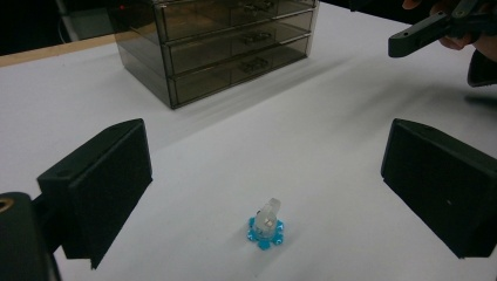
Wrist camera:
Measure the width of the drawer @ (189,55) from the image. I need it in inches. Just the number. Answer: 1.1
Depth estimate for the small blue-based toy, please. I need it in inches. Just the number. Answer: 6.2
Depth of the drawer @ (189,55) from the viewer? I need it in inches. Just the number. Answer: 10.0
